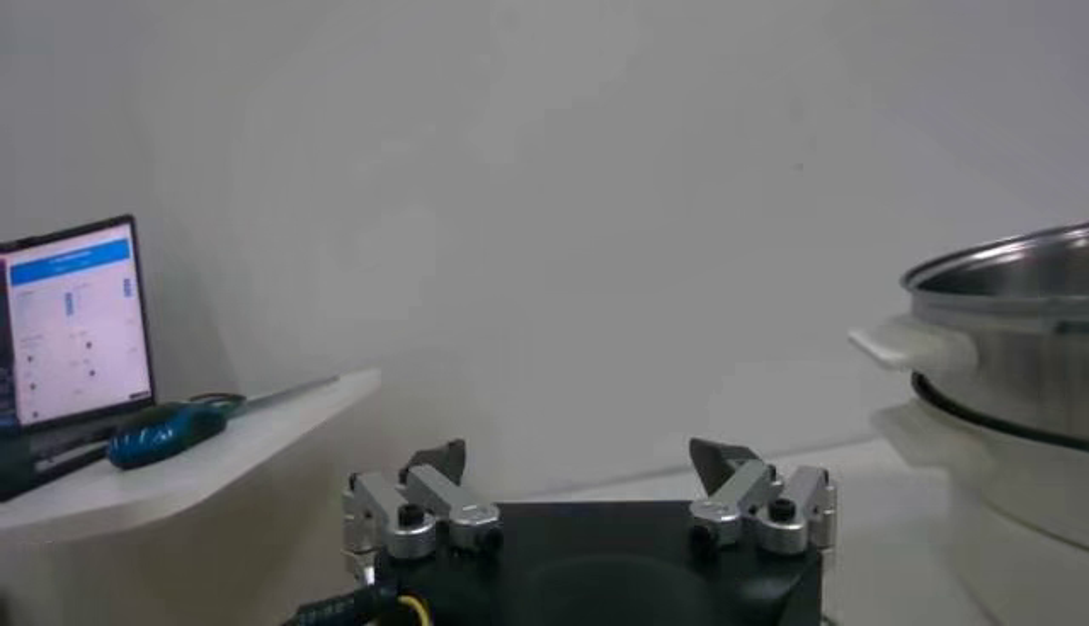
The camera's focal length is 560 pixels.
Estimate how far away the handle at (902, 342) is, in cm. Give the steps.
Physical size ≈ 7.5 cm
Opposite edges: (849, 335), (977, 354)
Size in pixels = √((977 - 849)² + (354 - 335)²) = 129 px
Depth = focal length · physical size / size in pixels = 560 · 7.5 / 129 = 32.6 cm
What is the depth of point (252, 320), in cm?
75.4
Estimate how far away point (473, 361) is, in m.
0.708
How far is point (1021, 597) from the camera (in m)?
0.310
